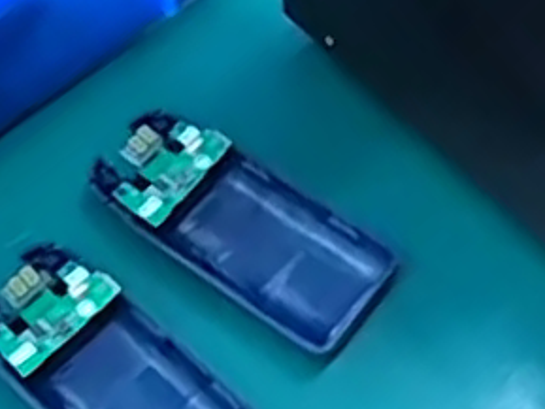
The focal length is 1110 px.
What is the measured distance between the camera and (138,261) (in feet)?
1.205

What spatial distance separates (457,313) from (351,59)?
0.321 ft

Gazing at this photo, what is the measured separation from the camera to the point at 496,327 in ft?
1.157

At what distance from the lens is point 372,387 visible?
0.342 metres

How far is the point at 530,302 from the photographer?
35.8 cm

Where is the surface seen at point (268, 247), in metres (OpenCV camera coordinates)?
(-0.001, 0.014, 0.370)

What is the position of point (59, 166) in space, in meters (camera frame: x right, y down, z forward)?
(-0.076, -0.013, 0.396)

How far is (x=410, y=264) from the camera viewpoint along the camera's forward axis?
0.362m

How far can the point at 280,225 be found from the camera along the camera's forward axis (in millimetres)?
372

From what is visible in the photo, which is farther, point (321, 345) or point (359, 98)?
point (359, 98)

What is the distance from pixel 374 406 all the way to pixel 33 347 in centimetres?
10.7

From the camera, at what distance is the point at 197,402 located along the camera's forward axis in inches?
13.42

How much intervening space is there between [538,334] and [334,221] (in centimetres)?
7.5

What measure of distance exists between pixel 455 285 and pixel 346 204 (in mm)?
45

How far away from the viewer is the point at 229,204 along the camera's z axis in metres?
0.377

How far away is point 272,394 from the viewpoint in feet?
1.120

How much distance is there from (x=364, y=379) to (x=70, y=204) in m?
0.120

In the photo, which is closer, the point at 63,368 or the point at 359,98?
the point at 63,368

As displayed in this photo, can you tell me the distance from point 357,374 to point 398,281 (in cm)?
3.5

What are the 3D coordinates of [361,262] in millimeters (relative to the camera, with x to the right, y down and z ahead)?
(29, 19, 358)
